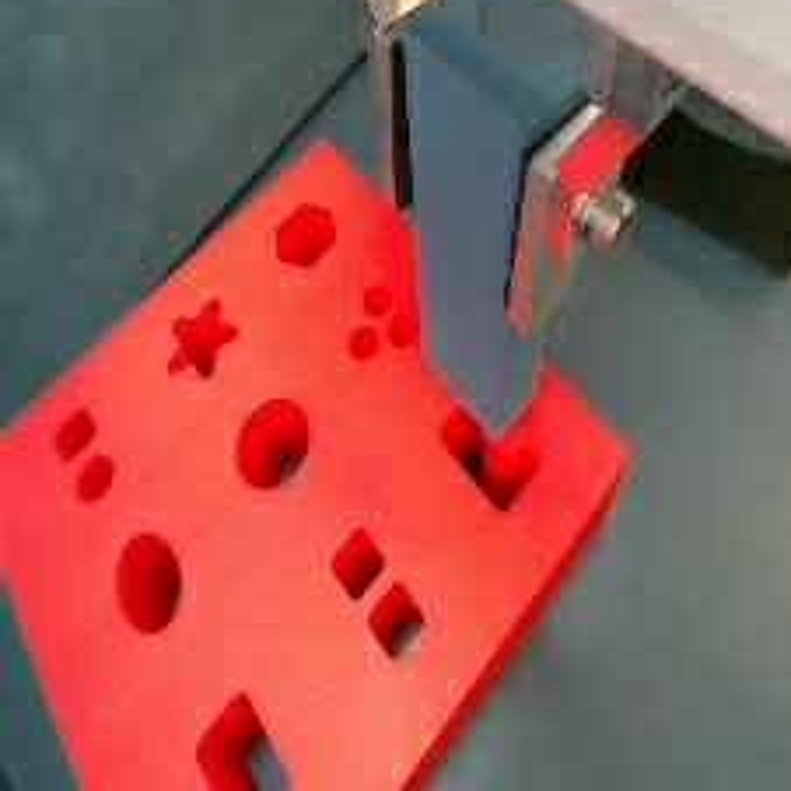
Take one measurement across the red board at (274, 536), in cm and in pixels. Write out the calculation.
Actual size ≈ 23.3 cm
Edge pixels: (93, 352), (457, 721)
Size in the image = √((457 − 93)² + (721 − 352)²) = 518 px
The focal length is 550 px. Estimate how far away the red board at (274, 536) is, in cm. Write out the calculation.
Distance from the camera = focal length × actual size / size in the image = 550 × 23.3 / 518 = 24.7 cm
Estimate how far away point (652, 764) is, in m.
0.238
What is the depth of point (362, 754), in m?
0.206
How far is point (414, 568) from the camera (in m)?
0.231
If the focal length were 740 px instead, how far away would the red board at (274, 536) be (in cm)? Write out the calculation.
Distance from the camera = focal length × actual size / size in the image = 740 × 23.3 / 518 = 33.3 cm
